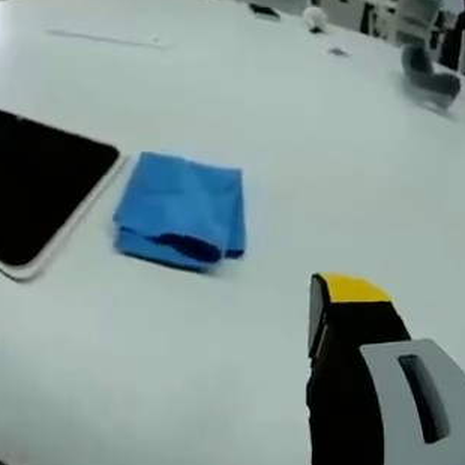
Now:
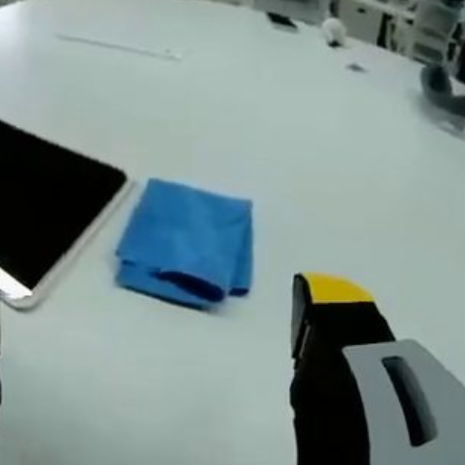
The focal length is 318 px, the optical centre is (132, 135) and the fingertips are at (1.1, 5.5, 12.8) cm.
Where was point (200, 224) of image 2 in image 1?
[193, 192]
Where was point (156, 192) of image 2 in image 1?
[150, 165]
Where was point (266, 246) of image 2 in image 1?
[258, 214]
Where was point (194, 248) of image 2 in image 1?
[189, 214]
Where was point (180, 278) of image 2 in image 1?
[178, 240]
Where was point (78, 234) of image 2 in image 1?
[75, 206]
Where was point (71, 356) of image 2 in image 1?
[73, 324]
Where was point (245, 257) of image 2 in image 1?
[238, 221]
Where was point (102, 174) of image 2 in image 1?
[95, 152]
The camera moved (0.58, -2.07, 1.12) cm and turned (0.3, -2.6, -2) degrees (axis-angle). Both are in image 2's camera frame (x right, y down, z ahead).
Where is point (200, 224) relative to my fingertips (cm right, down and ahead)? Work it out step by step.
Same point in image 1: (193, 192)
Lens distortion: too large to triangulate
Estimated depth: about 23.8 cm
Right of the camera: about 5.3 cm
Down from the camera: about 6.9 cm
From the fingertips = (right, down, depth) - fingertips = (5.3, 6.9, 23.8) - (1.1, 5.5, 12.8) = (4.2, 1.4, 11.0) cm
Between the fingers? no
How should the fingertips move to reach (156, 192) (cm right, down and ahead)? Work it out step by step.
Same point in image 1: (150, 165)
Lens distortion: too large to triangulate
Estimated depth: about 26.6 cm
Right of the camera = (x - centre x) * depth / focal length = (156 - 132) * 26.6 / 318 = 2.0 cm
Down from the camera = (y - centre y) * depth / focal length = (192 - 135) * 26.6 / 318 = 4.8 cm
From the fingertips = (right, down, depth) - fingertips = (2.0, 4.8, 26.6) - (1.1, 5.5, 12.8) = (0.9, -0.7, 13.8) cm
Between the fingers? no
